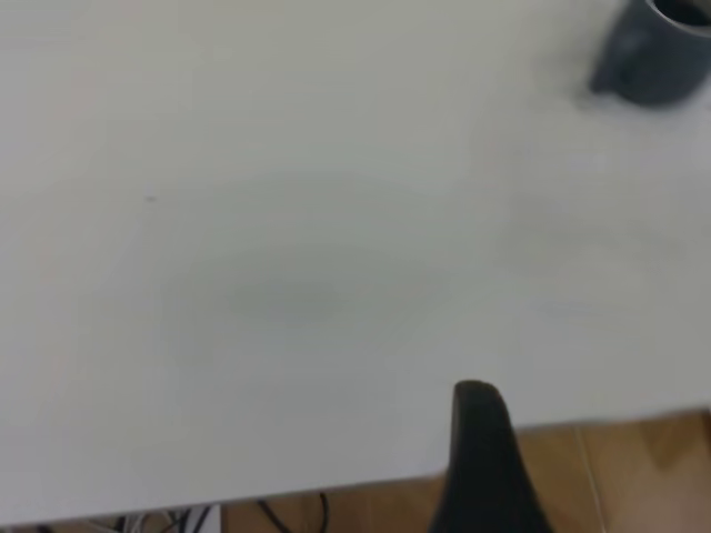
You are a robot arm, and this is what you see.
From point (438,274), how far is the cup at pixel (654,51)?
Answer: Looks like 23.9 cm.
What distance is the cup at pixel (654,51) from the camera at?
Answer: 52.8 cm.
Give the depth of point (179,360) relative to the camera.
Answer: I'd estimate 49.6 cm.
how far away is point (493,66) from the camera in this shot
Answer: Approximately 61.4 cm.
How far back from the lens is point (656,380)?
Answer: Somewhere near 50.0 cm.
What's the depth of point (281,332) in this frame?
Answer: It's about 50.7 cm away.
Find the distance between point (517,360) and the camera.
Answer: I'd say 50.3 cm.
Point (381,421) is how far from the camera?
Answer: Estimated at 48.2 cm.
